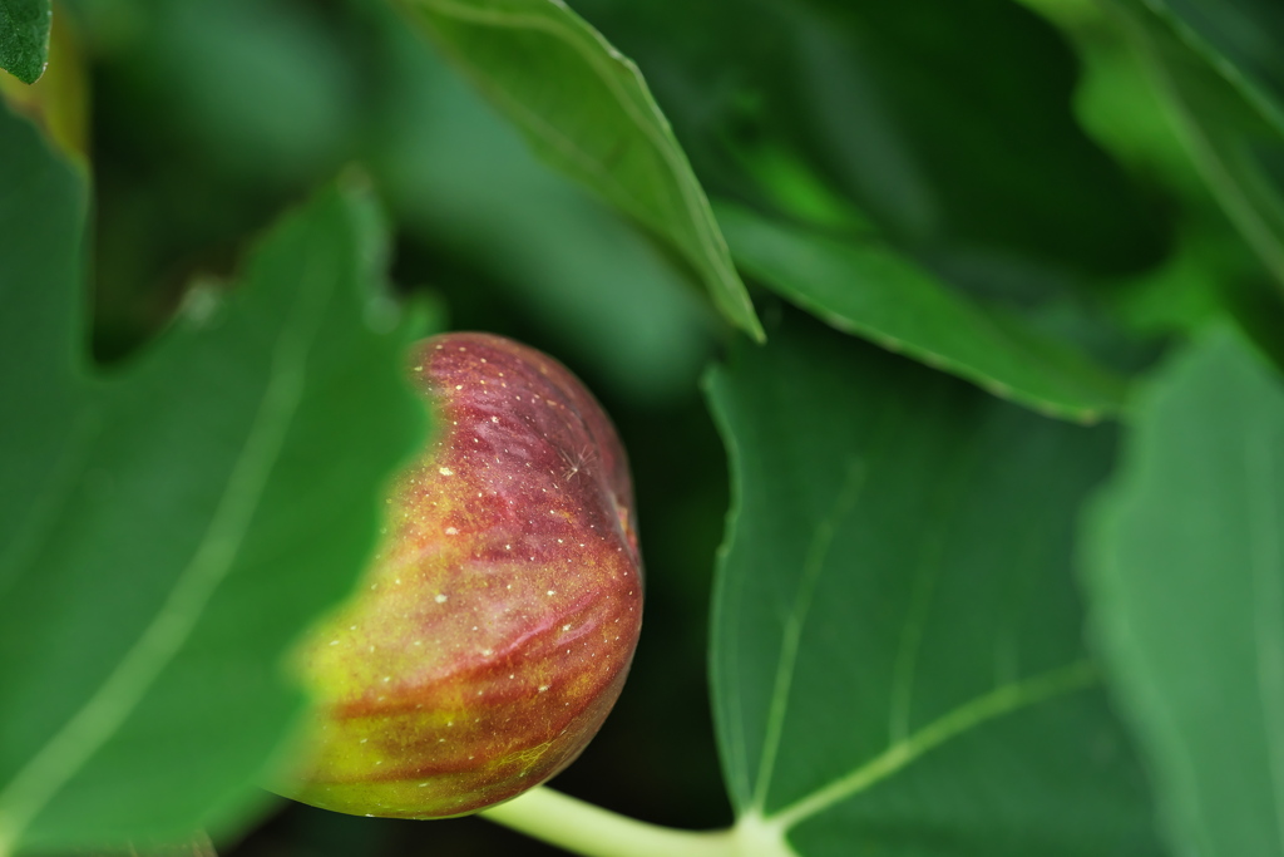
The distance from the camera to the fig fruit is 18.3 cm.
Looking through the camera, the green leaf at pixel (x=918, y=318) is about 23.7 cm away.
